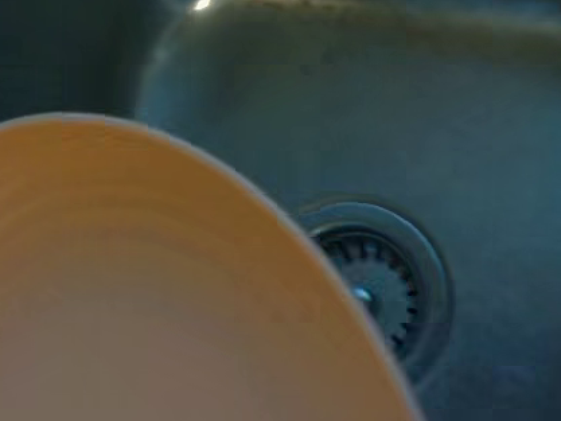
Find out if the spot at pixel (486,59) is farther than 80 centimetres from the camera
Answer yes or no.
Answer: no
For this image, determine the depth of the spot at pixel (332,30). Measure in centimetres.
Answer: ~49.9 centimetres
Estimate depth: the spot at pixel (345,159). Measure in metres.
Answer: ~0.482 metres
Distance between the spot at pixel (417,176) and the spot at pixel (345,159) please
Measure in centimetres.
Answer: ~4.5 centimetres
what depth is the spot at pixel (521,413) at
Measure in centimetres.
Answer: ~42.2 centimetres
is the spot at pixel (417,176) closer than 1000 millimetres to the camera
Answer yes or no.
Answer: yes
